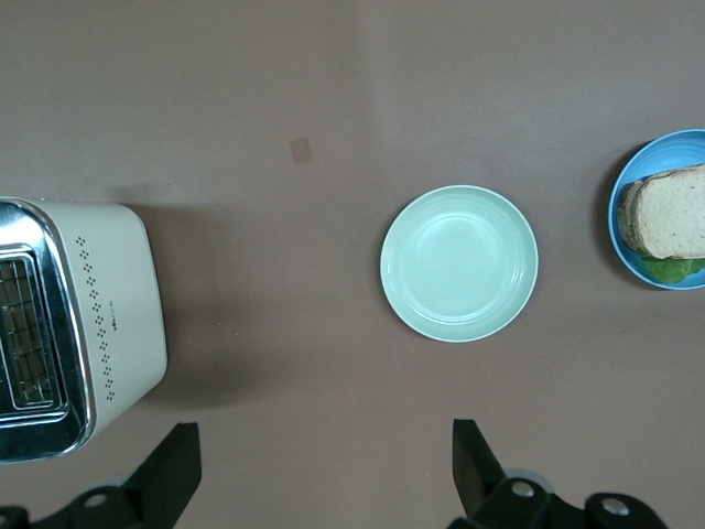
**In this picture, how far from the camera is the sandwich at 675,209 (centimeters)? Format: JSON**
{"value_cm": 49.9}

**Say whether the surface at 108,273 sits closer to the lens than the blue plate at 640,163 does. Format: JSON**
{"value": true}

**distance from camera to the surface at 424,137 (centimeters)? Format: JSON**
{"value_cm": 54.1}

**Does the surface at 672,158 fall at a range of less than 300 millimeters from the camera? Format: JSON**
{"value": false}

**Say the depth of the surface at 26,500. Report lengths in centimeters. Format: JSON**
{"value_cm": 60.4}

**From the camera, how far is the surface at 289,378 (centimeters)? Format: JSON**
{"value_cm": 58.1}

